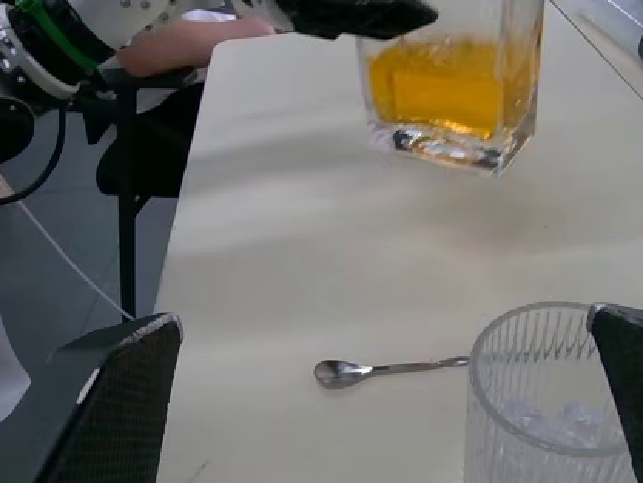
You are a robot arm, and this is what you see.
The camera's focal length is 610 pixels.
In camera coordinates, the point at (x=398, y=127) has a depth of 0.390m.
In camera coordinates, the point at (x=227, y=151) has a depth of 0.533m.
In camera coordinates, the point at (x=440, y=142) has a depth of 0.379m.
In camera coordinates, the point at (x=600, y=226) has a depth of 0.403m.
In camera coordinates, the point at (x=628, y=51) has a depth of 0.588m.
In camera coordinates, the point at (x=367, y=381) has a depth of 0.327m.
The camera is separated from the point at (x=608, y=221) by 0.406m.
